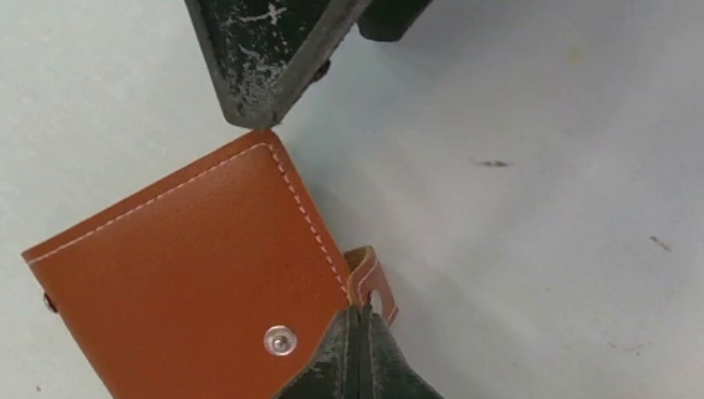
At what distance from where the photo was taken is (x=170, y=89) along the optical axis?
185 millimetres

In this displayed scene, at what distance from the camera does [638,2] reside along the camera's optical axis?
8.33 inches

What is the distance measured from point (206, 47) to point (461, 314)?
123 mm

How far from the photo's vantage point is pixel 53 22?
0.581 ft

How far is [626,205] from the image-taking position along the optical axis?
0.218 metres

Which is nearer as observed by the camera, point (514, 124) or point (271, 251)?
point (271, 251)

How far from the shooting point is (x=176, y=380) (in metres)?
0.169

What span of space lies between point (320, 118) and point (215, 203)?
0.048 metres

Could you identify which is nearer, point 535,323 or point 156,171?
point 156,171

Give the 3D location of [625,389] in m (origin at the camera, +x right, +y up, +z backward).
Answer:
(0.101, -0.070, -0.226)

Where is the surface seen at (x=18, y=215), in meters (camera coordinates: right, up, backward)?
(-0.094, -0.005, -0.179)

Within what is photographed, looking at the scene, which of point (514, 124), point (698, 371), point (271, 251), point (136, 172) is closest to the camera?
point (271, 251)

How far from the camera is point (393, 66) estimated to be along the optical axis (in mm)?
197

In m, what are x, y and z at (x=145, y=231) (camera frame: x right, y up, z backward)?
(-0.053, -0.008, -0.163)

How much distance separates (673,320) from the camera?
227 mm

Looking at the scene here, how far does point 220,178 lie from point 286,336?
0.045 m

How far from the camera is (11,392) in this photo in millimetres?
183

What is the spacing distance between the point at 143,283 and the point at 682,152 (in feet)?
0.600

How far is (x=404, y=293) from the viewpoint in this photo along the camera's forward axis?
0.205m

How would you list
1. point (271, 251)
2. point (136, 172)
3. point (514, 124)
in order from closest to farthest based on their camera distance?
point (271, 251)
point (136, 172)
point (514, 124)

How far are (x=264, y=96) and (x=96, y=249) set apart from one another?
66mm

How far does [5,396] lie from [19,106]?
84 millimetres

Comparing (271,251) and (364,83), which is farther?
(364,83)
